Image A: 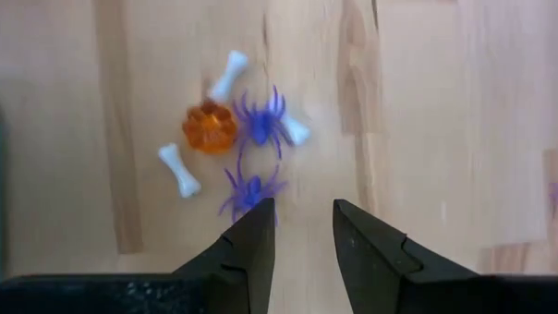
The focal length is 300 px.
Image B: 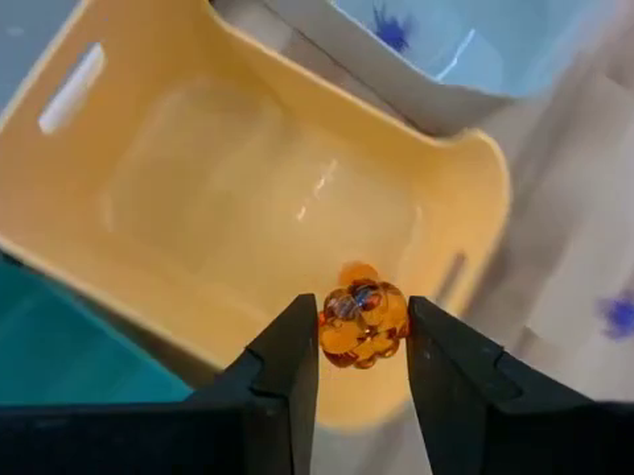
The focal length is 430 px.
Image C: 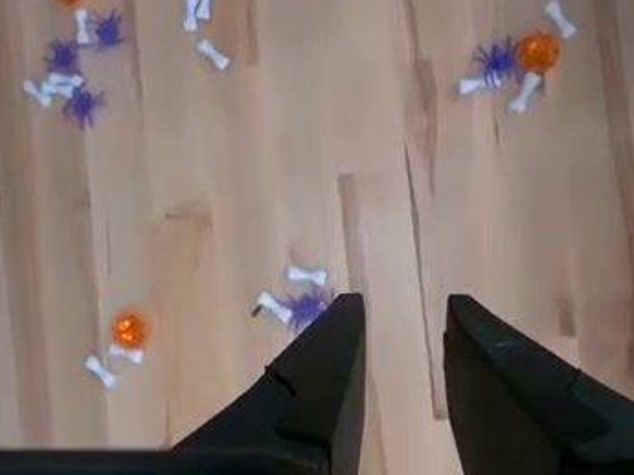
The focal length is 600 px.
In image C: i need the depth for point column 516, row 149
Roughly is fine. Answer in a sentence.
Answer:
The estimated depth of point column 516, row 149 from the camera is 35 centimeters.
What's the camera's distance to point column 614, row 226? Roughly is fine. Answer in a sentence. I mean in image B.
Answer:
The estimated depth of point column 614, row 226 from the camera is 27 centimeters.
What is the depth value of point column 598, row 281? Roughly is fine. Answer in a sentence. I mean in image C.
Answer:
Point column 598, row 281 is at a depth of 33 centimeters.
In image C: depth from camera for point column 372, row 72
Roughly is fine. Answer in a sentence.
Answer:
Relative to the camera, point column 372, row 72 sits at a depth of 37 centimeters.
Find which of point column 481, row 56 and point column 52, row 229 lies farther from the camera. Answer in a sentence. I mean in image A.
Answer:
Of point column 481, row 56 and point column 52, row 229, the one sitting further away is point column 481, row 56.
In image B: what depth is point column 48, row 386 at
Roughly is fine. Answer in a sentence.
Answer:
The z-distance from the camera to point column 48, row 386 is 24 centimeters.
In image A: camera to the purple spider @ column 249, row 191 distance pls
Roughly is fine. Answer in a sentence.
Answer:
From the look of it, the purple spider @ column 249, row 191 is 14 centimeters from the camera.
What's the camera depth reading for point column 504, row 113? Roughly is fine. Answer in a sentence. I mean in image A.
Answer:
Seen from the camera, point column 504, row 113 lies at a depth of 16 centimeters.
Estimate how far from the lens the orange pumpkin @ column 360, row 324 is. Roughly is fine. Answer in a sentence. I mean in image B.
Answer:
The orange pumpkin @ column 360, row 324 sits 10 centimeters from the camera.
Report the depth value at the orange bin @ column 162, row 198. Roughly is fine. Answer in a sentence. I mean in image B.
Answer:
Measured from the camera, the orange bin @ column 162, row 198 is 25 centimeters away.
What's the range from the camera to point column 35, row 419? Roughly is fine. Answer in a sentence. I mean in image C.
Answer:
The range from the camera to point column 35, row 419 is 43 centimeters.
